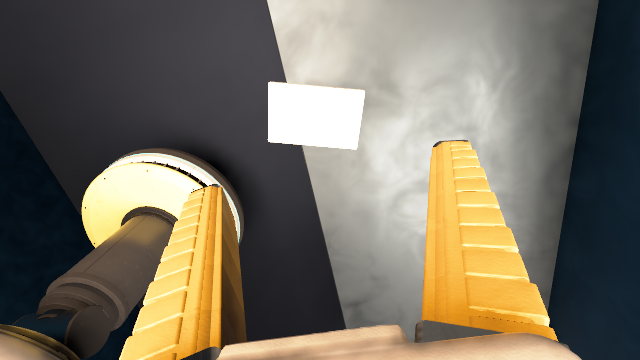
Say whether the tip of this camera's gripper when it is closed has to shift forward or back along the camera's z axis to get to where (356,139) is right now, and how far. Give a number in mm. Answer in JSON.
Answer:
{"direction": "forward", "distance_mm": 168}

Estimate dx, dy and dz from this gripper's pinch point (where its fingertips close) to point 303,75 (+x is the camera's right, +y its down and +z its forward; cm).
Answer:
(-2.3, -12.2, 15.0)

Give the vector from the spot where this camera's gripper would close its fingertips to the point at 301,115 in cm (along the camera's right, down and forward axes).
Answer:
(-2.6, -7.8, 15.8)

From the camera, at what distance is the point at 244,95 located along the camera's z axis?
36.65 inches

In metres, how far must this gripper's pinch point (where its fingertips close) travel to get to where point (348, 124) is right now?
0.18

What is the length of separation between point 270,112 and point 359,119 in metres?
0.10

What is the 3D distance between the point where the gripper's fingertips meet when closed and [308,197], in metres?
0.92

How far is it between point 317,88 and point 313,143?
0.06 meters

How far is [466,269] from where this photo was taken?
6.9 cm

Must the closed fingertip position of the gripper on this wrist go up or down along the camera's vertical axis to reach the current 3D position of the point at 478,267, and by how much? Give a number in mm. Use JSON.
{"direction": "down", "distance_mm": 19}

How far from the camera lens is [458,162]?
0.403ft

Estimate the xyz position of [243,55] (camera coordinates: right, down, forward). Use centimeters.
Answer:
(-24.2, -39.3, 88.1)

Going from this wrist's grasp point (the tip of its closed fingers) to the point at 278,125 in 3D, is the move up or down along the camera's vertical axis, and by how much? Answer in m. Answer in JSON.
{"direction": "up", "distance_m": 0.067}

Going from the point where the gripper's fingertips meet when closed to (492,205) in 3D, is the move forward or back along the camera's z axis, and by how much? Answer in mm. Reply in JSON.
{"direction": "back", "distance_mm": 78}

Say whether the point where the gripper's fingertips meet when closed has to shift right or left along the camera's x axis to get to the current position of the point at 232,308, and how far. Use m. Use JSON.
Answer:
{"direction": "left", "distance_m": 0.033}

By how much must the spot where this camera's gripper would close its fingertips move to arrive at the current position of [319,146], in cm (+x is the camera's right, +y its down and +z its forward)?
(-0.5, -4.5, 18.4)

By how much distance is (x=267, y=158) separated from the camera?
1020 mm

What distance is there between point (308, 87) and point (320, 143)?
0.218 feet

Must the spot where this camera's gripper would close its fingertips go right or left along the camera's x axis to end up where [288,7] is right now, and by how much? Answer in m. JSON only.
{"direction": "left", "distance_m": 0.037}

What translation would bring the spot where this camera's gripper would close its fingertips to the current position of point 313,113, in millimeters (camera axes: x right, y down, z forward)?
(-12, -80, 157)
